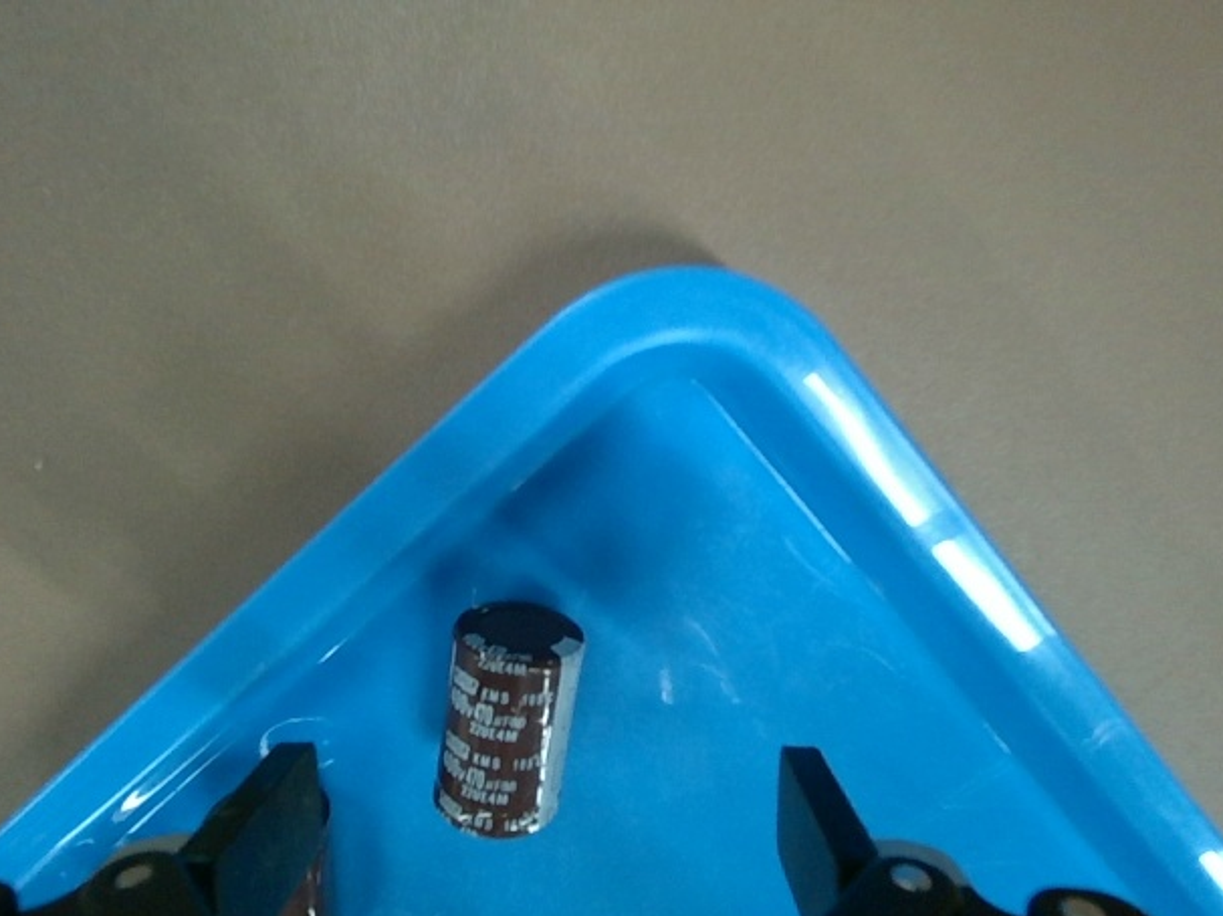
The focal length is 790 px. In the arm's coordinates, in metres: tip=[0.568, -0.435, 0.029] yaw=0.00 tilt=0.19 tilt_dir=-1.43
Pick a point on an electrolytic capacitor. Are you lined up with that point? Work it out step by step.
Electrolytic capacitor: pixel (505, 719)
Spot straight below the gripper: (549, 769)
Offset right in the picture ≈ -0.009 m
Offset up in the picture ≈ 0.014 m
Picture right, in the arm's axes = (cos(yaw), sin(yaw)) = (cos(0.00), sin(0.00)) = (1.000, 0.000)
Picture up, in the arm's axes = (-sin(yaw), cos(yaw)) = (0.000, 1.000)
Move = offset right × picture right + offset up × picture up = -0.009 × (1.000, 0.000) + 0.014 × (0.000, 1.000) = (-0.009, 0.014) m
Target = tip + move = (0.568, -0.435) + (-0.009, 0.014) = (0.559, -0.421) m
Distance to move = √((-0.009)² + 0.014²) = 0.017 m
Lined up (within 0.02 m)? 0.017 < 0.02, so yes
